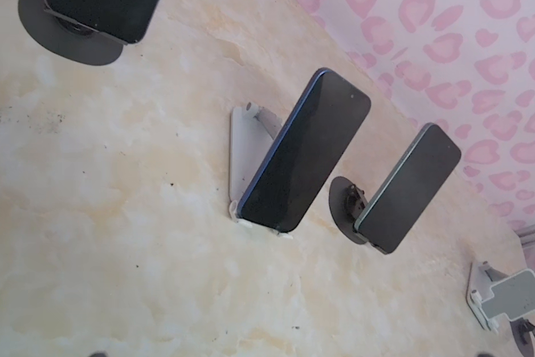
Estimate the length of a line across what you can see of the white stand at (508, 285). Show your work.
Actual span ≈ 10.9 cm
Endpoints: (469, 306), (534, 272)
Apparent span = √((534 − 469)² + (306 − 272)²) = 73 px
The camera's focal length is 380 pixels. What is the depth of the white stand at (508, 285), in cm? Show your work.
Depth = focal length × actual span / apparent span = 380 × 10.9 / 73 = 56.7 cm
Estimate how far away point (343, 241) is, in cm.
46.3
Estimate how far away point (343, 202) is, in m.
0.493
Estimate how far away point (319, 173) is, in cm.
36.4
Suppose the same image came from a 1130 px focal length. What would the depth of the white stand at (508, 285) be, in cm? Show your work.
Depth = focal length × actual span / apparent span = 1130 × 10.9 / 73 = 168.7 cm
